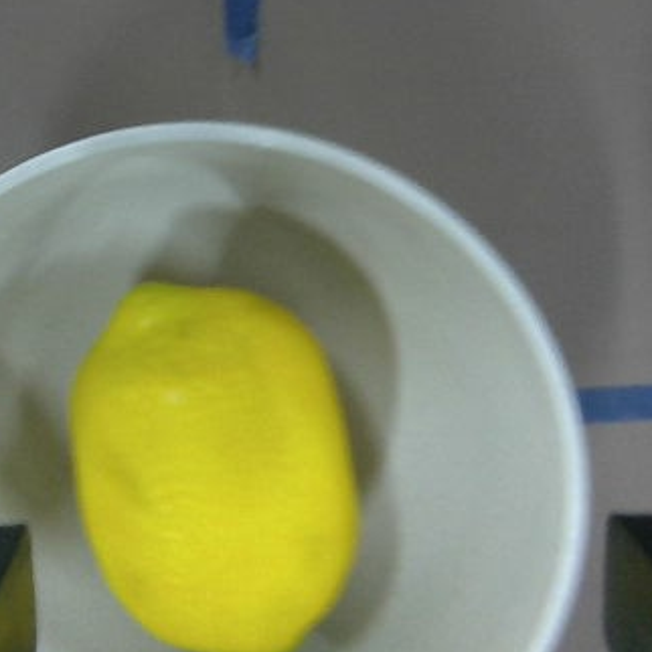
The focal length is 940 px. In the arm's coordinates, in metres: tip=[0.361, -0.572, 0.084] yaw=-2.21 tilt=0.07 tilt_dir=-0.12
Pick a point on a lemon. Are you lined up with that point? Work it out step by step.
Lemon: at (205, 420)
Spot straight below the gripper: (306, 470)
Gap right in the image ≈ -0.020 m
Gap up in the image ≈ 0.012 m
Image right, in the arm's axes = (cos(yaw), sin(yaw)) = (cos(-2.21), sin(-2.21)) = (-0.597, -0.803)
Image up, in the arm's axes = (-sin(yaw), cos(yaw)) = (0.803, -0.597)
Move = gap right × image right + gap up × image up = -0.020 × (-0.597, -0.803) + 0.012 × (0.803, -0.597) = (0.022, 0.009) m
Goal = tip + move = (0.361, -0.572) + (0.022, 0.009) = (0.383, -0.563) m
Length of the move = √(0.022² + 0.009²) = 0.024 m
Lined up (within 0.02 m)? 0.024 ≥ 0.02, so no
